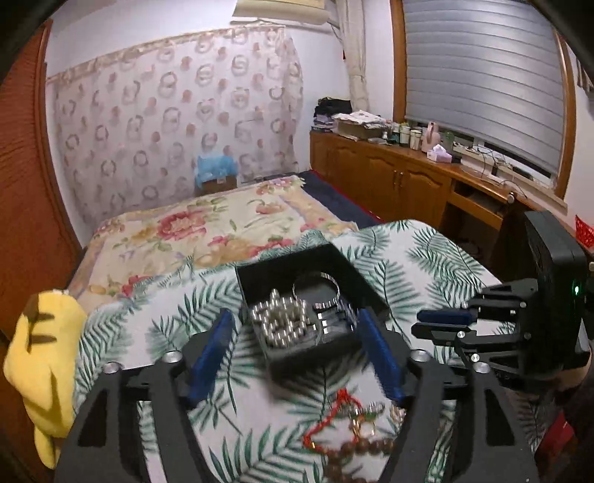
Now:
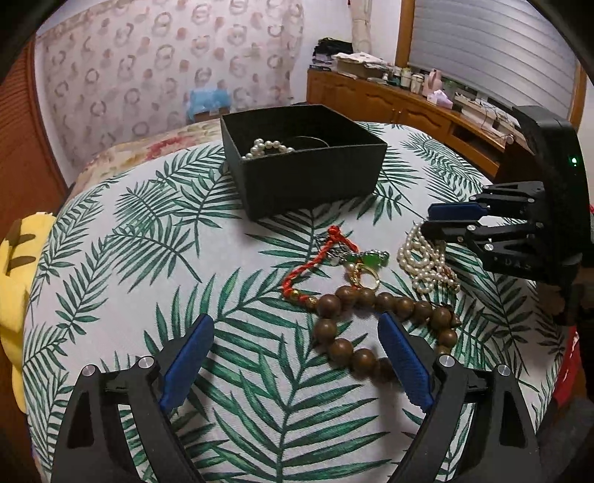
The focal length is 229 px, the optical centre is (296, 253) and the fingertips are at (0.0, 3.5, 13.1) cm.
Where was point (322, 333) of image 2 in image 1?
[331, 473]
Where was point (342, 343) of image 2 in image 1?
[344, 476]
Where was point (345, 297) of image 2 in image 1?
[347, 449]
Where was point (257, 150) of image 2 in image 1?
[273, 311]
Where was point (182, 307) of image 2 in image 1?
[231, 452]
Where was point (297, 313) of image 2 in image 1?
[315, 456]
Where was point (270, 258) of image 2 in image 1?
[293, 416]
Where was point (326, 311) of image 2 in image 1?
[334, 460]
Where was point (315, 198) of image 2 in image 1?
[326, 356]
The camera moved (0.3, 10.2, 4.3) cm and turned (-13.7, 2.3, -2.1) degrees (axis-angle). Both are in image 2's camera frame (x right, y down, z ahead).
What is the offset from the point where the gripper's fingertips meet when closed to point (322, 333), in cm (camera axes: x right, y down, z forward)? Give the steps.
In image 1: (331, 473)
Lens distortion: too large to triangulate
Depth ≈ 11.6 cm
Right of the camera ≈ 1.4 cm
Down from the camera ≈ 4.2 cm
From the fingertips = (right, down, depth) − fingertips = (1.4, 4.2, 11.6) − (0.0, 3.5, 13.1) = (1.4, 0.7, -1.5) cm
If I closed now, would that point be between the fingertips? yes
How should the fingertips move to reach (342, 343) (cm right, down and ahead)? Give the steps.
In image 1: (344, 476)
Lens distortion: too large to triangulate
Depth ≈ 11.4 cm
Right of the camera ≈ 2.4 cm
Down from the camera ≈ 4.8 cm
From the fingertips = (right, down, depth) − fingertips = (2.4, 4.8, 11.4) − (0.0, 3.5, 13.1) = (2.4, 1.3, -1.7) cm
If I closed now, would that point be between the fingertips? maybe
